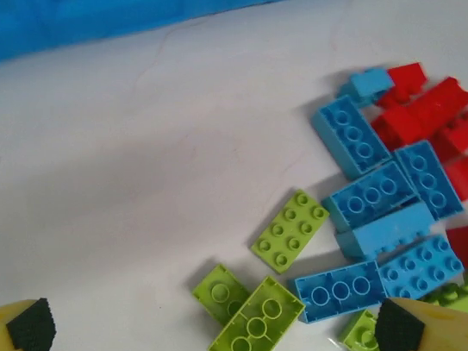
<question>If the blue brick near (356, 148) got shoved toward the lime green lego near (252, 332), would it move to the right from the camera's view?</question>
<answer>no</answer>
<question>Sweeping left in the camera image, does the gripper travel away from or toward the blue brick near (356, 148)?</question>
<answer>away from</answer>
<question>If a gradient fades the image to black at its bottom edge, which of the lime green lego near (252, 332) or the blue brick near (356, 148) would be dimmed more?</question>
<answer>the lime green lego</answer>
